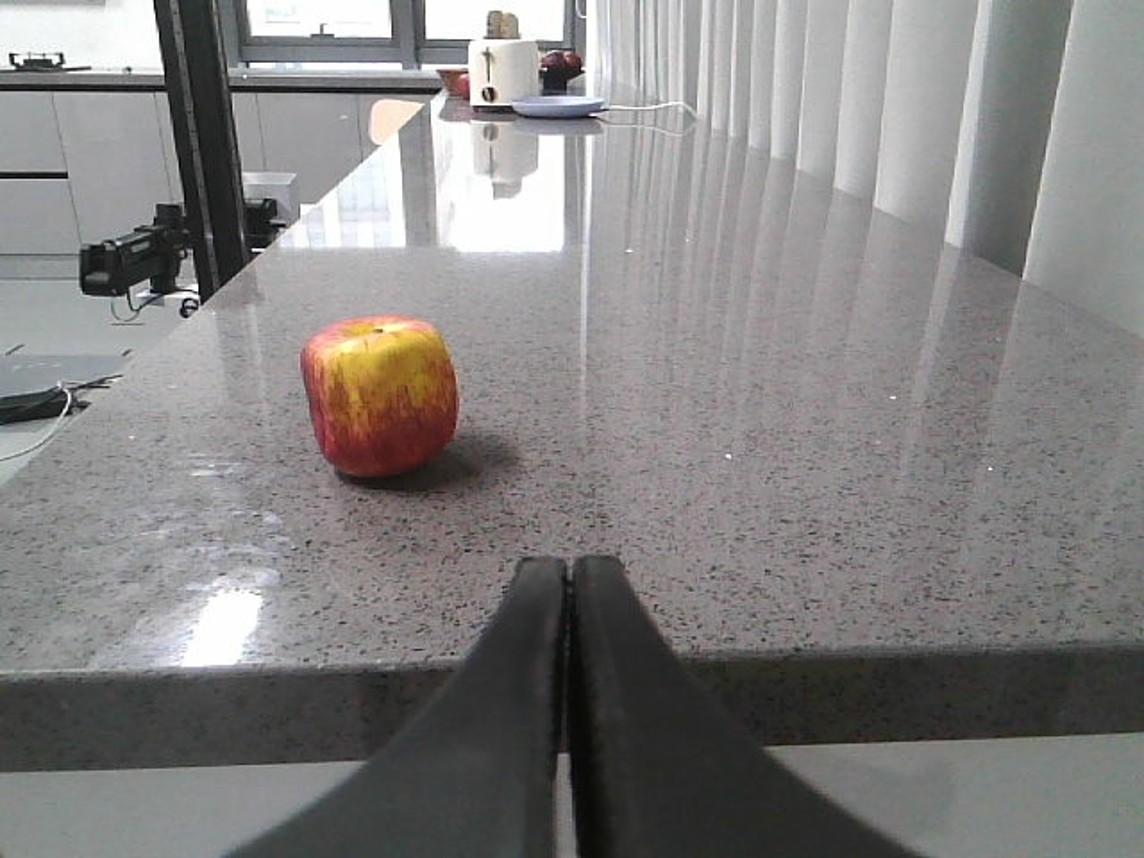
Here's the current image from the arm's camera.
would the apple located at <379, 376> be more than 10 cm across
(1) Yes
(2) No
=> 2
